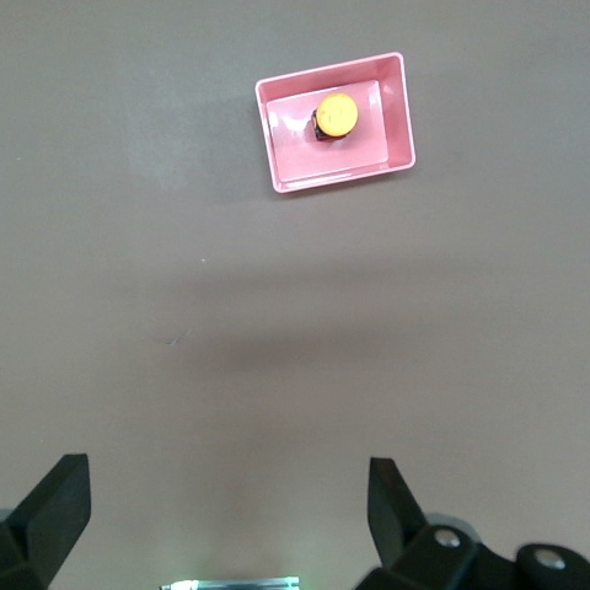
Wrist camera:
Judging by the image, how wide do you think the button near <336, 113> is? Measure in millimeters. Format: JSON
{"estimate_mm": 40}
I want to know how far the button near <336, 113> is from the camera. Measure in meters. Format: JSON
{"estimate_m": 0.450}
